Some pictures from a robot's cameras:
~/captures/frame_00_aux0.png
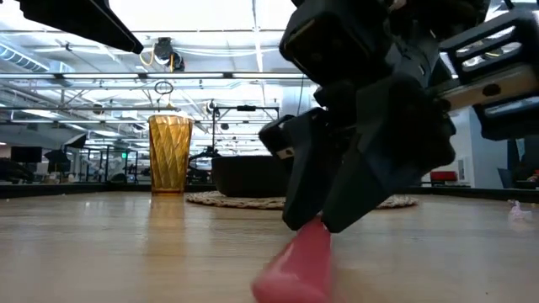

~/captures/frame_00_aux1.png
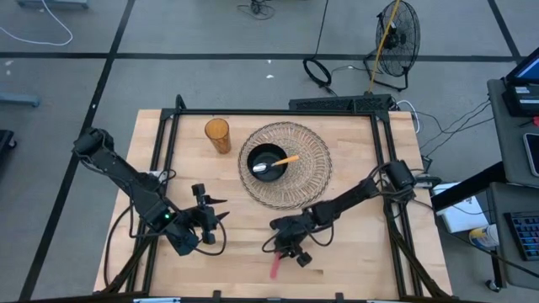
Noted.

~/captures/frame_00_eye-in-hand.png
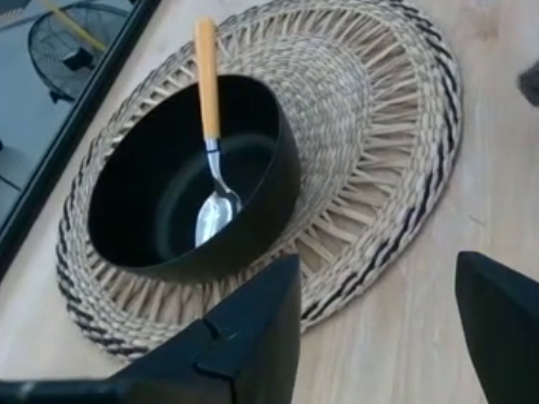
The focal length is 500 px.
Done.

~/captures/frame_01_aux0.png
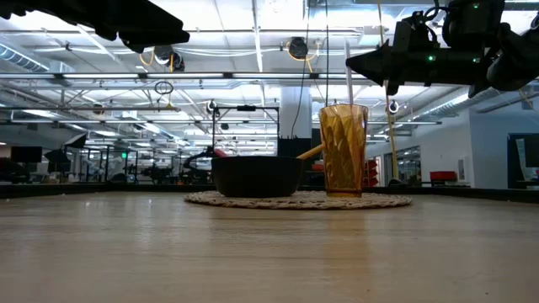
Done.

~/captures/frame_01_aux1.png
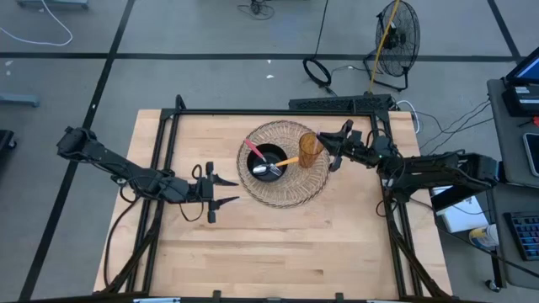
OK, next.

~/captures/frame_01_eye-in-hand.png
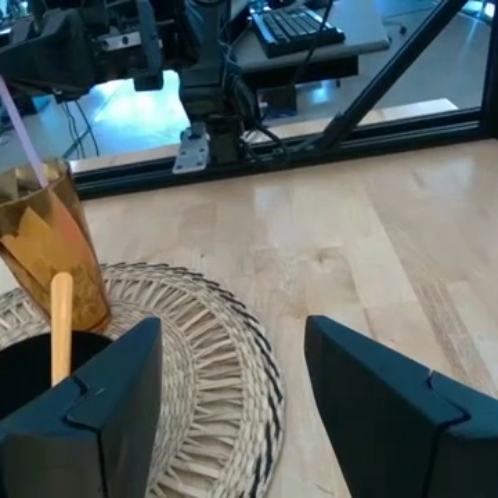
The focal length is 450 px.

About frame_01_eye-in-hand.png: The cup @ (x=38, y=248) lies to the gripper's left.
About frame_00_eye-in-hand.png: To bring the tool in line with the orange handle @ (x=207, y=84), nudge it left.
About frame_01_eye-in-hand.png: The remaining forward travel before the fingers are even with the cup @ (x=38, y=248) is 244 millimeters.
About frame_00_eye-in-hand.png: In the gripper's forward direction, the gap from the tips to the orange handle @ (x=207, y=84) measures 271 millimeters.
